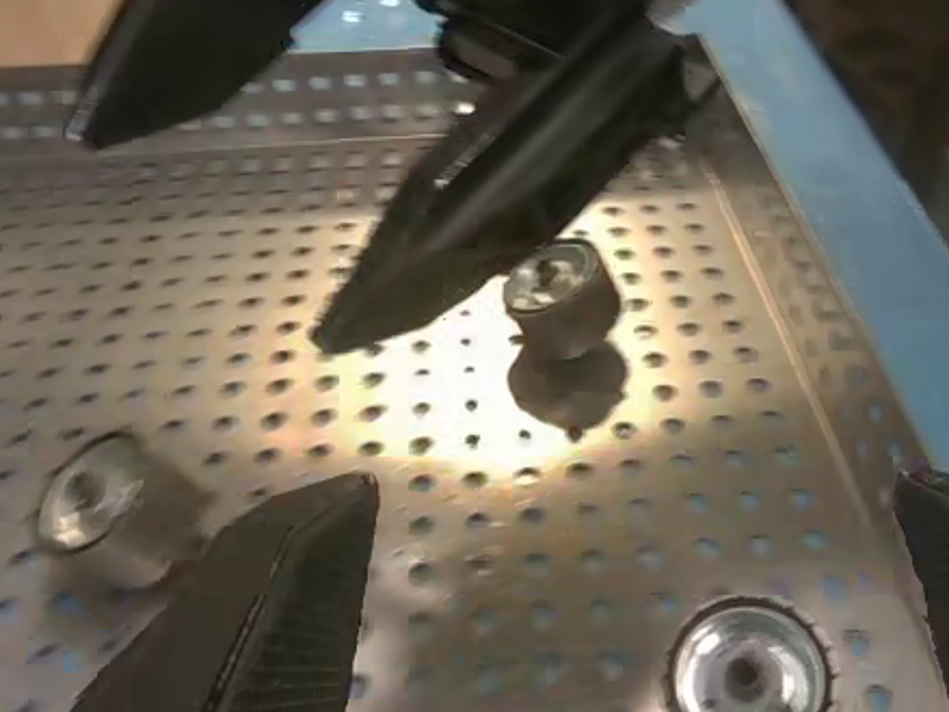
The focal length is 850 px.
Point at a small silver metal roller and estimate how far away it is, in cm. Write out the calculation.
Location: (117, 513)
Edge pixels: (82, 567), (166, 462)
Size in pixels = √((166 - 82)² + (567 - 462)²) = 134 px
Physical size ≈ 3.0 cm
Distance from the camera = focal length × physical size / size in pixels = 850 × 3.0 / 134 = 19.0 cm
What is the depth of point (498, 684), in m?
0.190
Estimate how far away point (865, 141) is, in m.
0.343
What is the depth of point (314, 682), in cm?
7.9
